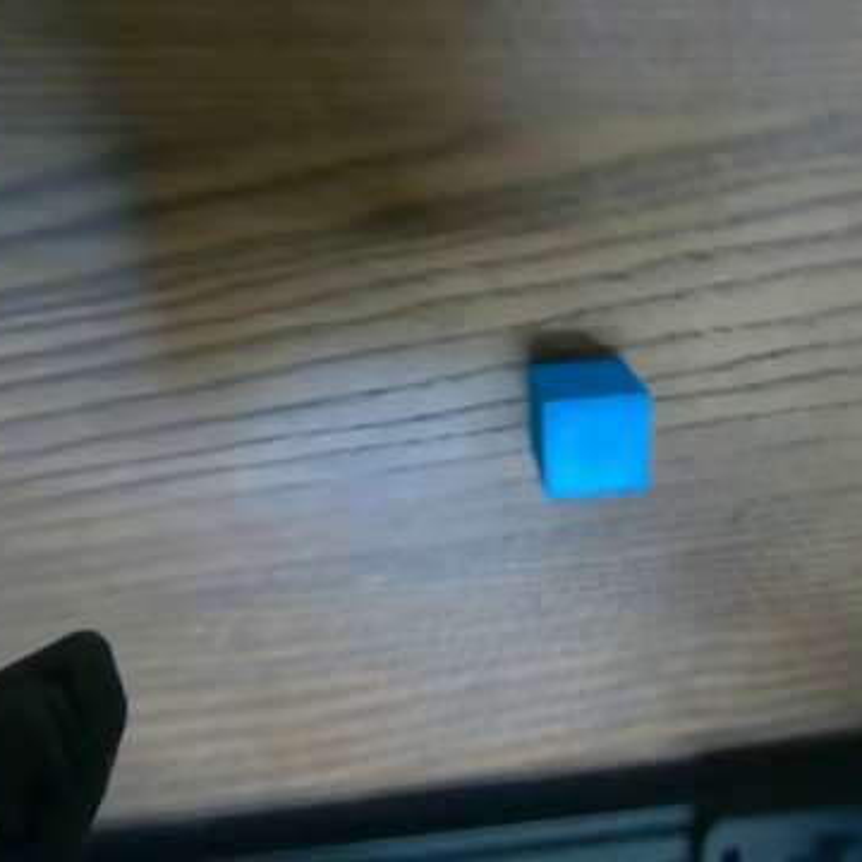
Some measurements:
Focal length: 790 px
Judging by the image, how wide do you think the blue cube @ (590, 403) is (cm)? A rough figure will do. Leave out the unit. 3
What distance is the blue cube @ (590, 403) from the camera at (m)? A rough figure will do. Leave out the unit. 0.19
